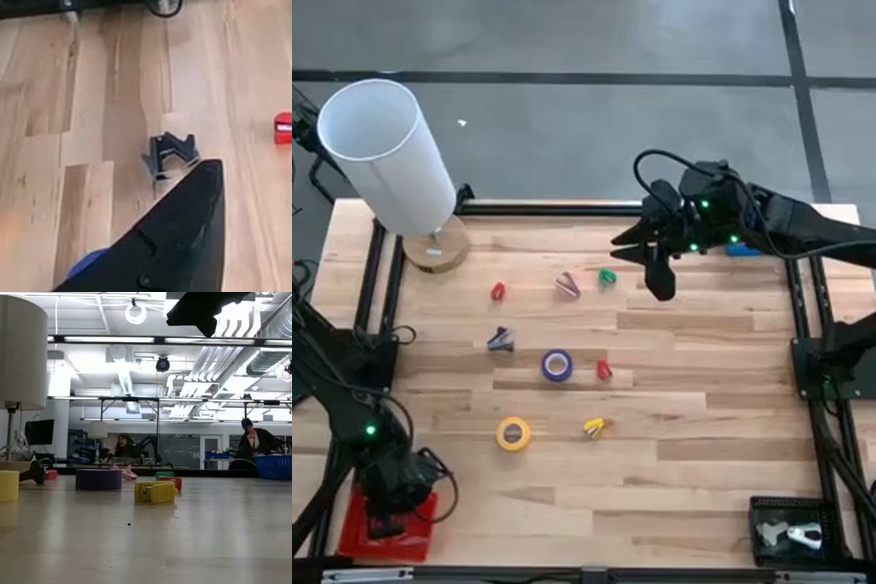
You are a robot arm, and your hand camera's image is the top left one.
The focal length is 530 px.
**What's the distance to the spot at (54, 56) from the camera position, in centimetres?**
Around 60.6 cm.

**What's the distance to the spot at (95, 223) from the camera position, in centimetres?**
Around 47.2 cm.

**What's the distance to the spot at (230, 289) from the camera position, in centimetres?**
Around 41.7 cm.

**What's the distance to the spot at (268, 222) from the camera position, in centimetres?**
Around 44.1 cm.

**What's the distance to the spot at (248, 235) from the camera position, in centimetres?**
Around 43.8 cm.

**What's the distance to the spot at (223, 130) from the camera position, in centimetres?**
Around 50.4 cm.

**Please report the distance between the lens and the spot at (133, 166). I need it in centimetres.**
Around 49.9 cm.

